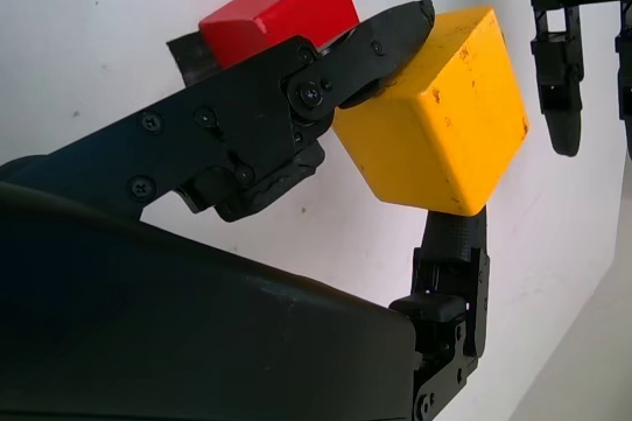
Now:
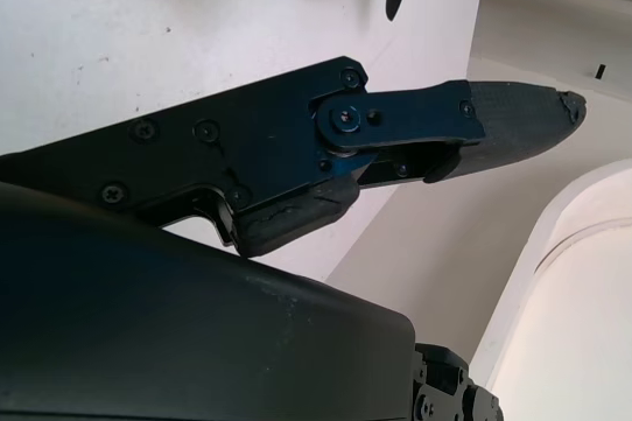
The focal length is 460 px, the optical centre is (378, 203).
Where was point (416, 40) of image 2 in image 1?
[563, 192]
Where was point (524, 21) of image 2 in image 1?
out of view
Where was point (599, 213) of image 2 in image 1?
out of view
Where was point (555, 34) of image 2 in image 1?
out of view
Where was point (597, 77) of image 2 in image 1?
out of view
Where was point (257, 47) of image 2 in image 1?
[396, 218]
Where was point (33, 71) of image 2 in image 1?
hidden
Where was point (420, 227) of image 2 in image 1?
[572, 401]
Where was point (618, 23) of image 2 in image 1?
out of view
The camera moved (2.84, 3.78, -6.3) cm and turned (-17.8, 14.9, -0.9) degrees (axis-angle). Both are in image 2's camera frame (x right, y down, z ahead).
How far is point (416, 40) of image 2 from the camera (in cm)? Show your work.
Same point in image 1: (563, 192)
Lens distortion: small
Without the rotation = (563, 192) rotated by (17.8, -14.9, 0.9) degrees = (441, 50)
Parallax in x = 441 - 416 = 25 px
Pixels from centre = 441 - 378 = 63 px
Depth = (focal length × move right - pixels from centre × move ahead) / parallax = (460 × 2.84 - 63 × (-6.3)) / 25 = (1306.4 - (-396.9)) / 25 = 1703.3 / 25 = 68.1 cm
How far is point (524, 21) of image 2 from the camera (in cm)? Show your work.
Same point in image 1: out of view, so can't triangulate
Estimated depth ≈ 206.4 cm
